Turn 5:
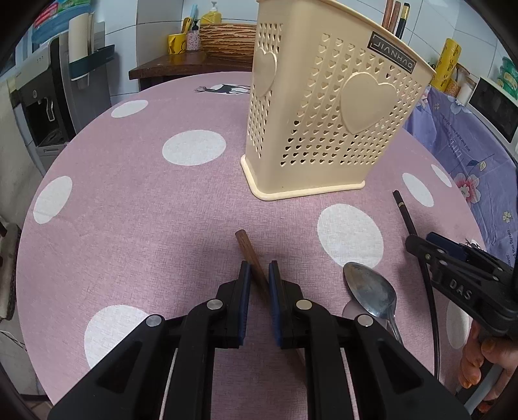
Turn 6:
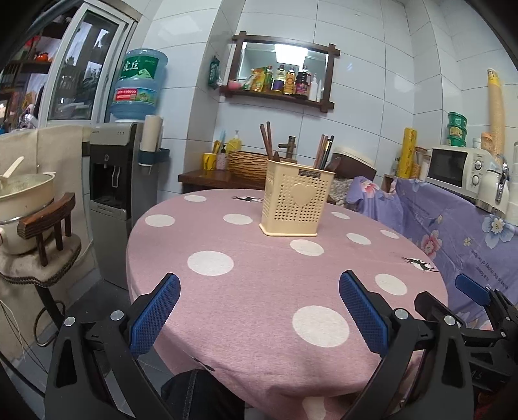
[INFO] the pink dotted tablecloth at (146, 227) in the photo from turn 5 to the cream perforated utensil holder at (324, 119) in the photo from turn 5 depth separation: 2 centimeters.
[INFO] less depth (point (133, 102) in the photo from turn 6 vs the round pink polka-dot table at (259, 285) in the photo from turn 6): The round pink polka-dot table at (259, 285) in the photo from turn 6.
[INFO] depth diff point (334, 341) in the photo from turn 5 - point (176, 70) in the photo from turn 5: -40 centimeters.
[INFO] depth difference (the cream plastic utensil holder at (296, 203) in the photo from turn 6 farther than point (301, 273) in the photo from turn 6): 10 centimeters.
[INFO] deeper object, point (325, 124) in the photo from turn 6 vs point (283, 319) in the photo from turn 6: Point (325, 124) in the photo from turn 6.
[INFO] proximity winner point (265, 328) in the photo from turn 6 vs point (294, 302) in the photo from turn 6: Point (265, 328) in the photo from turn 6.
